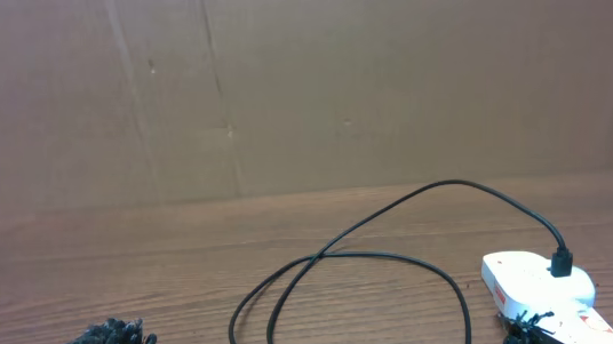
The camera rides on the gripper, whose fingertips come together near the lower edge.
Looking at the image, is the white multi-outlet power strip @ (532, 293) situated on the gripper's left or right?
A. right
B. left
A
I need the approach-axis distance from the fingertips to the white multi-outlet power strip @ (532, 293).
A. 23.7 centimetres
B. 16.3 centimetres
B
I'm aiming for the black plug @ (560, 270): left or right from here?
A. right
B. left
A
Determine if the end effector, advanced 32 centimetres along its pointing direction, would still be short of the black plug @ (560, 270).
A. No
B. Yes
A
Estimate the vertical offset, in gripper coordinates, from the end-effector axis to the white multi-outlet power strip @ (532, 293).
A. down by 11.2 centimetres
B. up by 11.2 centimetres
A
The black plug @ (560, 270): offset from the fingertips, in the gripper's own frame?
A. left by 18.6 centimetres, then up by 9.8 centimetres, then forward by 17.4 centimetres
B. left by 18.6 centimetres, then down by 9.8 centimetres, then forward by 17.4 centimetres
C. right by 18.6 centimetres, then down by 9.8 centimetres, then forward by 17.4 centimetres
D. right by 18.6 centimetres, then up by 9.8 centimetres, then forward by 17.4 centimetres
C
